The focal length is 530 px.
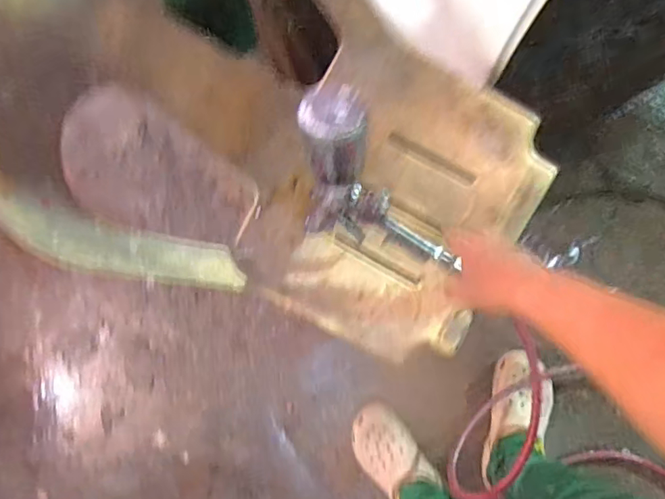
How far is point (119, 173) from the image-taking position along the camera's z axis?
118.4 centimetres

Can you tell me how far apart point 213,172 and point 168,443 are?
0.588 metres

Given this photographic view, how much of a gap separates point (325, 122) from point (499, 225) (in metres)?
0.269

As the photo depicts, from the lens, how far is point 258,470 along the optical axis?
115.7 centimetres

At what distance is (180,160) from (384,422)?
0.685 m

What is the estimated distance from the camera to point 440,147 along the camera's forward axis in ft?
2.296

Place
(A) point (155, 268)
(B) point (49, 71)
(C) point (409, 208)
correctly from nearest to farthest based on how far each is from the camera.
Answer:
(B) point (49, 71), (A) point (155, 268), (C) point (409, 208)

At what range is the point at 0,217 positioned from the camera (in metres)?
0.411

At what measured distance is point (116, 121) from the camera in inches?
45.43

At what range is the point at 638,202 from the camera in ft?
3.417

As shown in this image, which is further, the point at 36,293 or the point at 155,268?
the point at 36,293

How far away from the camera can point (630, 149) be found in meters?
1.030

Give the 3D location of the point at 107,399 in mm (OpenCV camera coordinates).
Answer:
(-474, 319, 1189)

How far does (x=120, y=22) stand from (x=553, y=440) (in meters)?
1.022

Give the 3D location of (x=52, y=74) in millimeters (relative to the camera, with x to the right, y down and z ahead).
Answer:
(-213, -136, 417)

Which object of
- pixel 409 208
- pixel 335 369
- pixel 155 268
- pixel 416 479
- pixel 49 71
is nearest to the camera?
pixel 49 71

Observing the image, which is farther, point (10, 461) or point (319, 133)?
point (10, 461)

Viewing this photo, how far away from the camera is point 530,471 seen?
931mm

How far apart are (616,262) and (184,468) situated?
1.008m

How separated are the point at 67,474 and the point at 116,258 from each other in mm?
930

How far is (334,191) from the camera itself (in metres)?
0.641

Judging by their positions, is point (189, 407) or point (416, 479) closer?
point (416, 479)

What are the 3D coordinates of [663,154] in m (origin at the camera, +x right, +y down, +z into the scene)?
(0.684, -0.196, 1.022)
